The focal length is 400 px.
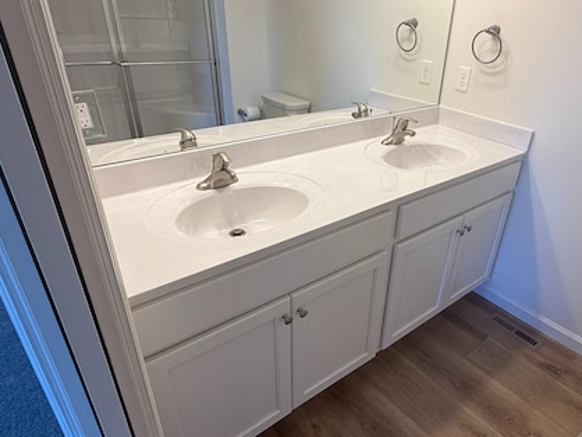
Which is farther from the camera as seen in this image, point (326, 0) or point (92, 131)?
point (326, 0)

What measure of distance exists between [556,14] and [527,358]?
4.77ft

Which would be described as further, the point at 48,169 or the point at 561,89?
the point at 561,89

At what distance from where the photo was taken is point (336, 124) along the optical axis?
171 centimetres

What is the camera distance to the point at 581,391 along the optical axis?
1.50 m

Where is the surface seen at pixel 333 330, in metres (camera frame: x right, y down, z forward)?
(0.15, 0.38, 1.31)

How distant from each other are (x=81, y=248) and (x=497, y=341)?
1833mm

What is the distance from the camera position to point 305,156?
5.27ft

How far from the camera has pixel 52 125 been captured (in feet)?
1.55

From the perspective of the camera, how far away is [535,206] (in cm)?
168

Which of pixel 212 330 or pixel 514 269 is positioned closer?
pixel 212 330

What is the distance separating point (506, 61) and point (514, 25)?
0.46 feet

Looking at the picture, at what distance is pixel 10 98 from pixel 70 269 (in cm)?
21

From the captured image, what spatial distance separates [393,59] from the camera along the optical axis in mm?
1846

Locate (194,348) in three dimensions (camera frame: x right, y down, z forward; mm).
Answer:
(-228, 318, 1003)

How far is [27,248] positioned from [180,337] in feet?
1.68

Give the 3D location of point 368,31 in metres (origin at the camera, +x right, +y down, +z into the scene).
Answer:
(0.35, -0.84, 1.75)

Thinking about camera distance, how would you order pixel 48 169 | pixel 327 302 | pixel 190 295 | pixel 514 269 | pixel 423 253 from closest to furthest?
pixel 48 169 → pixel 190 295 → pixel 327 302 → pixel 423 253 → pixel 514 269

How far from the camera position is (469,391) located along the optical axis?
1538 millimetres

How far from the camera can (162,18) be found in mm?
1229

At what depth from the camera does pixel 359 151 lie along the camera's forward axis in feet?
5.48

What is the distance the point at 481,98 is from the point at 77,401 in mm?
1852

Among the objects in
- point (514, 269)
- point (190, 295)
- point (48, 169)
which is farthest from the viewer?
point (514, 269)
